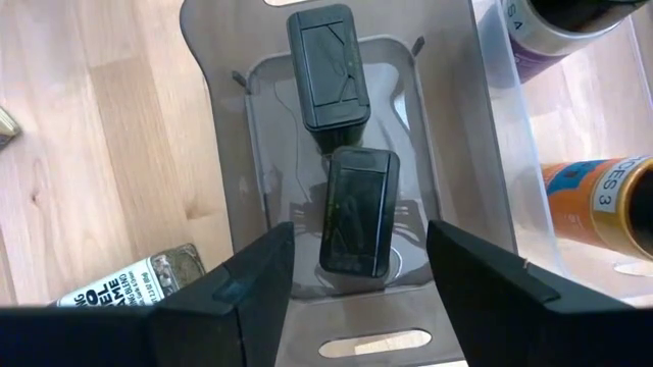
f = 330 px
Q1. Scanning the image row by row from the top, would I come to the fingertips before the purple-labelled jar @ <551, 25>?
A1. No.

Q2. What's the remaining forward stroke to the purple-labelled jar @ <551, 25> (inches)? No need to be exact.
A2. Estimated 2 inches.

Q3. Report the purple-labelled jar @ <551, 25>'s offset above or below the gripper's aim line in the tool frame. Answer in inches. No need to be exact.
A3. Shift 3 inches up.

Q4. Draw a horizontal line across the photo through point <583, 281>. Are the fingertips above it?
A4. Yes.

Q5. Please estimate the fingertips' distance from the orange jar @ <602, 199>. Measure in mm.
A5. That's about 122 millimeters.

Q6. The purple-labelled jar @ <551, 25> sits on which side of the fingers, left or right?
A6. Right!

